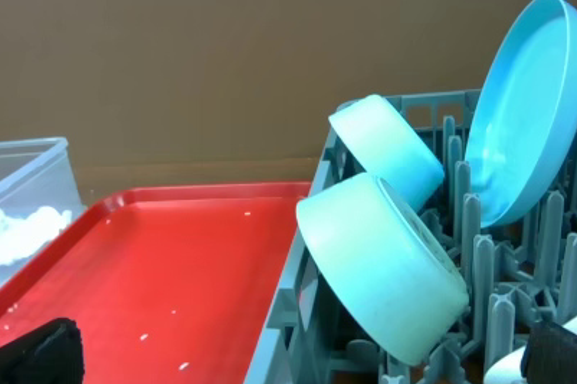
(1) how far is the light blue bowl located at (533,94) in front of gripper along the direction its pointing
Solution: About 312mm.
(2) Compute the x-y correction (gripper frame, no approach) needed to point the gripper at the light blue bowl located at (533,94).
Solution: 191mm right, then 32mm down.
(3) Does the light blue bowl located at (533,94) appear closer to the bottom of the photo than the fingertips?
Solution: No.
